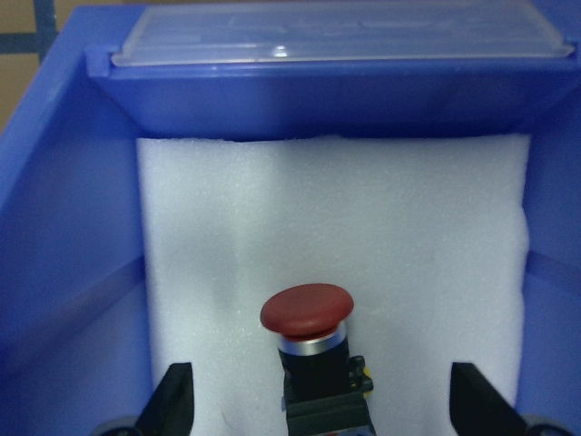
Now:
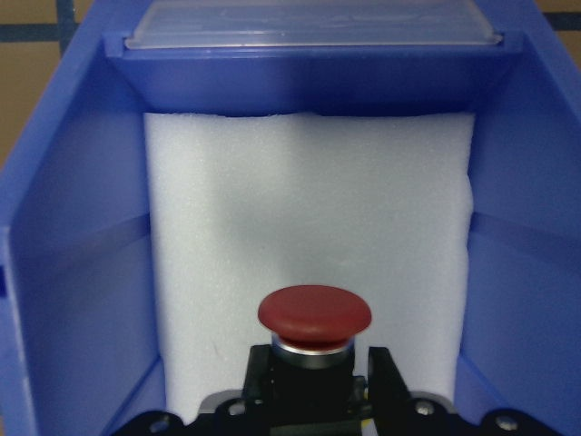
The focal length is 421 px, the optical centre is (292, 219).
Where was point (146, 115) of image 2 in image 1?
[139, 141]
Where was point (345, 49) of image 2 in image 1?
[382, 61]
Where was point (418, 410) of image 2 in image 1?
on the gripper
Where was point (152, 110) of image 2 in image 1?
[146, 135]
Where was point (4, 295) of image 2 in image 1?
out of view
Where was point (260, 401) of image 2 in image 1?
on the gripper
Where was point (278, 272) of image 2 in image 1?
hidden
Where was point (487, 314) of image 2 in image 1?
[553, 377]
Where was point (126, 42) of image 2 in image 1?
[113, 58]
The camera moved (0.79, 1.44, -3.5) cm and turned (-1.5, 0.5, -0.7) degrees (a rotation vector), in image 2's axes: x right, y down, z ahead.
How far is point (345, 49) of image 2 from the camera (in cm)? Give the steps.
Same point in image 1: (382, 61)
Lens distortion: small
Corrected for the turn = (382, 61) rotated by (1.5, -0.5, 0.7) degrees = (381, 50)
Disparity in x = 381 − 345 = 36 px
Pixels from centre = 381 − 292 = 89 px
Depth = (focal length × move right − pixels from centre × move ahead) ÷ disparity = (421 × 0.79 − 89 × (-3.5)) ÷ 36 = (332.59 − (-311.5)) ÷ 36 = 644.09 ÷ 36 = 17.9 cm
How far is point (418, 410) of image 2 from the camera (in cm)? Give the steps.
Same point in image 1: it moves with the camera, so can't triangulate
Depth ≈ 11.0 cm
